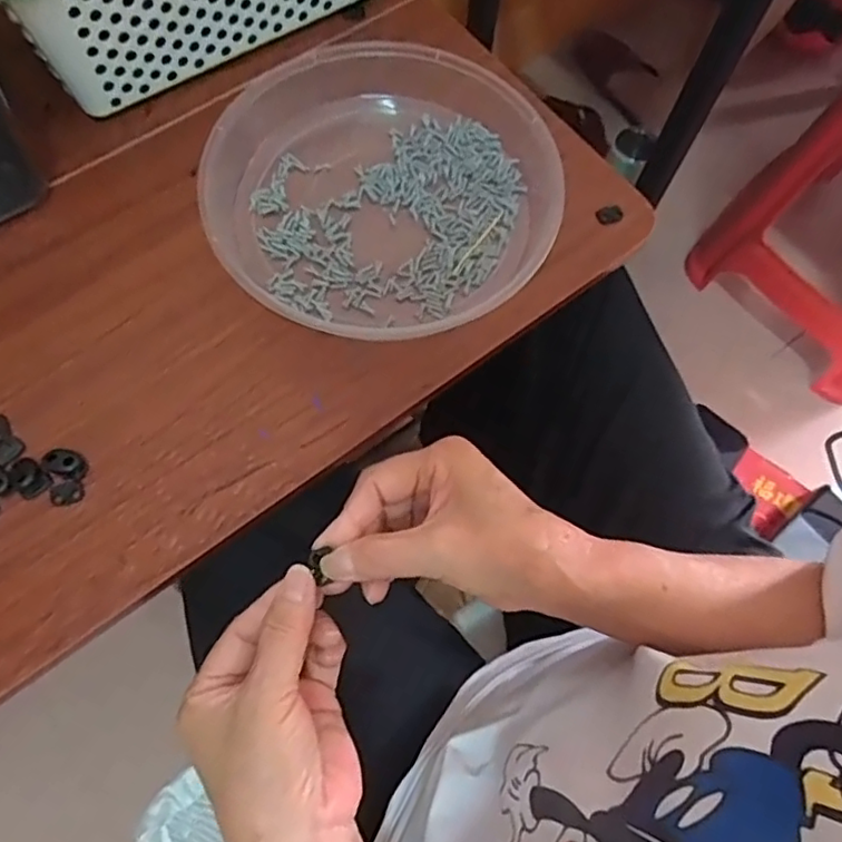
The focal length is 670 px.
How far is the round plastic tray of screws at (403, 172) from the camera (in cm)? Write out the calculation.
Endpoints: (196, 186), (564, 186)
Physical span ≈ 25.1 cm
Span in the image = 564 - 196 = 368 px
Depth = focal length * physical span / span in the image = 670 * 25.1 / 368 = 45.7 cm
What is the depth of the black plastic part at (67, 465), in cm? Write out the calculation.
Endpoints: (44, 455), (87, 472)
Physical span ≈ 2.8 cm
Span in the image = sqrt((87 - 44)^2 + (472 - 455)^2) = 46 px
Depth = focal length * physical span / span in the image = 670 * 2.8 / 46 = 40.8 cm
